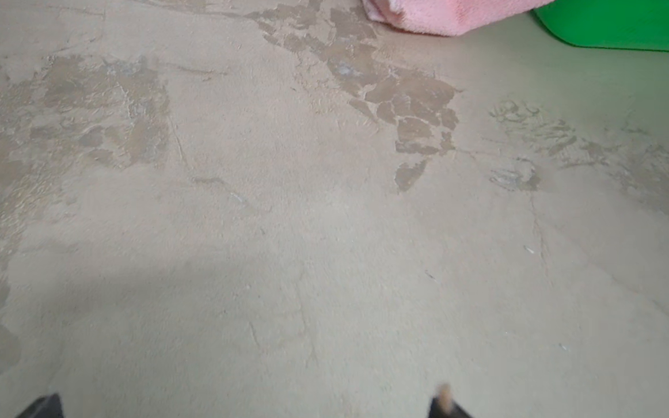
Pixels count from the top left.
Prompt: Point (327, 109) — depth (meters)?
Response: 0.272 meters.

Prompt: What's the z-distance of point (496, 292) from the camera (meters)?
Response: Estimated at 0.260 meters.

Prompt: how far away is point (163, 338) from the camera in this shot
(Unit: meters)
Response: 0.172 meters.

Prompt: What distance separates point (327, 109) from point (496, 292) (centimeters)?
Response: 14.5 centimeters or so.

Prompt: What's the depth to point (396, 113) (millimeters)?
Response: Depth: 295 millimeters.

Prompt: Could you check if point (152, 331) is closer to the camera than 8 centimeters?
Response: no

